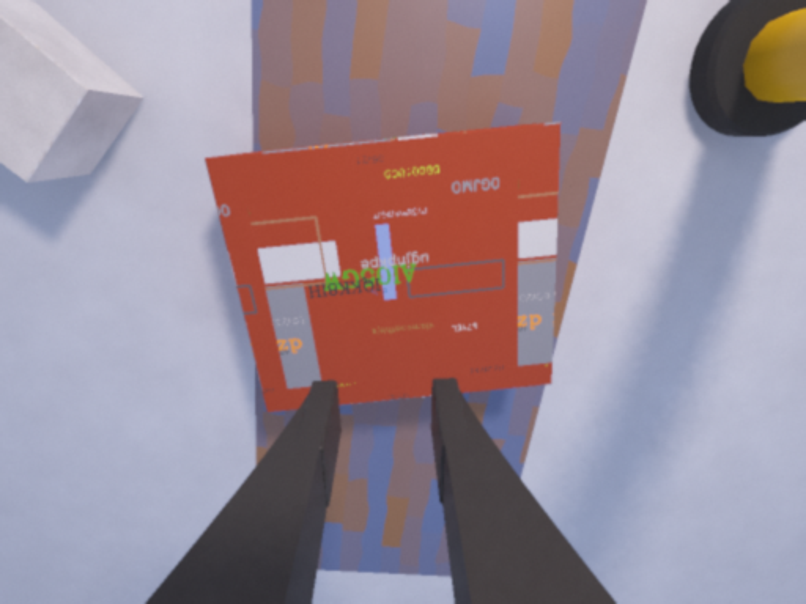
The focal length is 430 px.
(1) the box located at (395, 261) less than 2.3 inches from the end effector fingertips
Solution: nope
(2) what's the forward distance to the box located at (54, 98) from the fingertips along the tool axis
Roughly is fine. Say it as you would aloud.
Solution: six inches
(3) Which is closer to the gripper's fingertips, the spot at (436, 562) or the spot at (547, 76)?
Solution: the spot at (547, 76)
